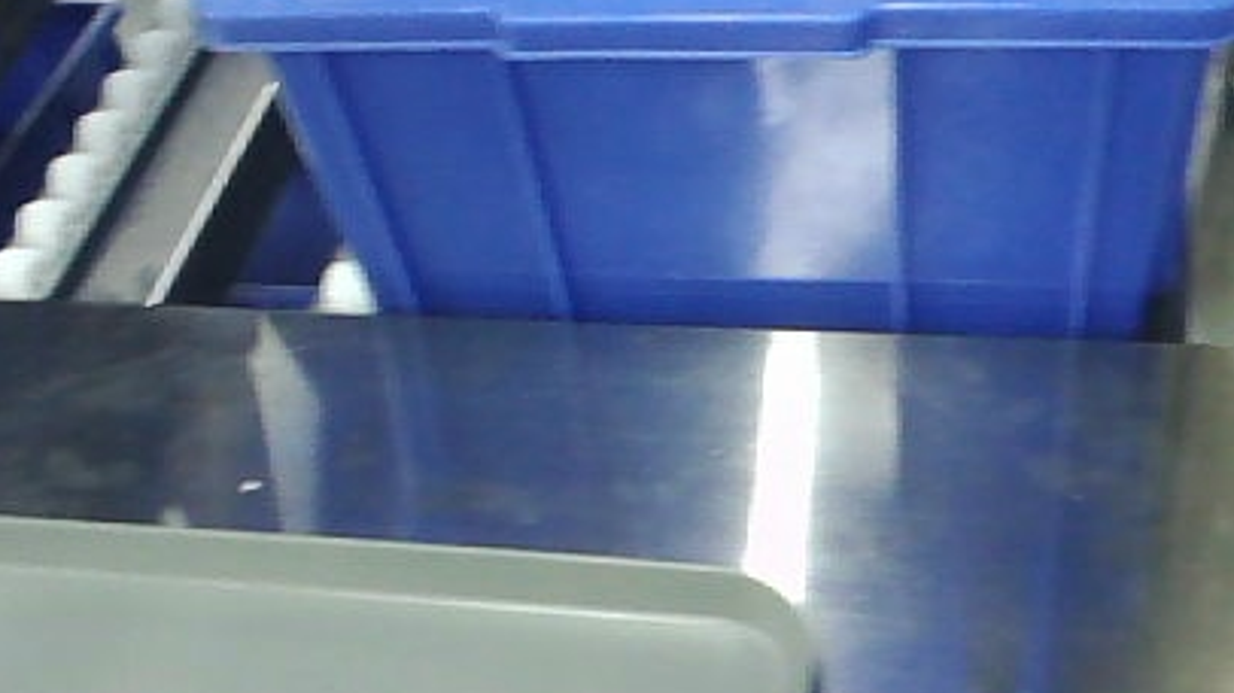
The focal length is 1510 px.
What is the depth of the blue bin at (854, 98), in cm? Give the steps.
Physical span: about 31.5 cm
Edge pixels: (287, 98), (1199, 98)
Apparent span = 1199 - 287 = 912 px
Depth = focal length * physical span / apparent span = 1510 * 31.5 / 912 = 52.2 cm
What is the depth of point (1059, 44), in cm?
47.7
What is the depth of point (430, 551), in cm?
48.6
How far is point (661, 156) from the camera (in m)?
0.546
